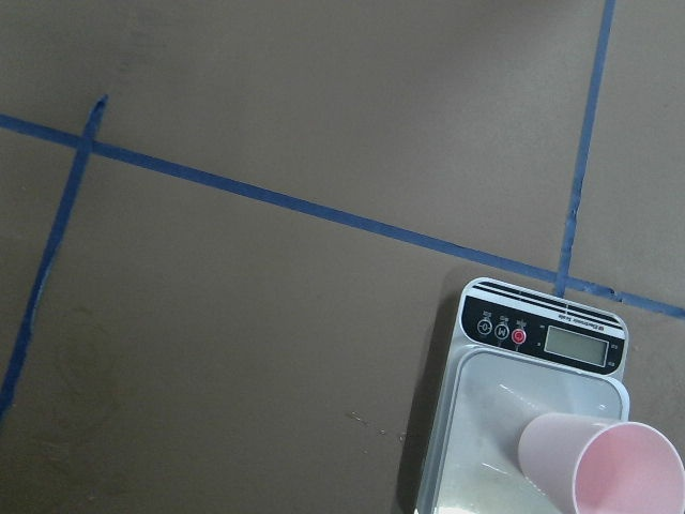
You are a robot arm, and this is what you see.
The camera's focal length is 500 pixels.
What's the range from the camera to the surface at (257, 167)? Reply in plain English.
In this image, the depth of the surface at (257, 167) is roughly 39.8 centimetres.

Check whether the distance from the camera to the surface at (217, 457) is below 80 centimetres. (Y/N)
Y

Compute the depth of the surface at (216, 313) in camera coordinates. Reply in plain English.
Judging by eye, the surface at (216, 313) is 38.2 centimetres from the camera.

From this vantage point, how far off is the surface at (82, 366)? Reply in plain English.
From the viewpoint of this photo, the surface at (82, 366) is 36.5 centimetres away.

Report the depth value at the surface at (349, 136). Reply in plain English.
The surface at (349, 136) sits 41.2 centimetres from the camera.

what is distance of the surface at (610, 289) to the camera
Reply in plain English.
From the viewpoint of this photo, the surface at (610, 289) is 43.3 centimetres away.

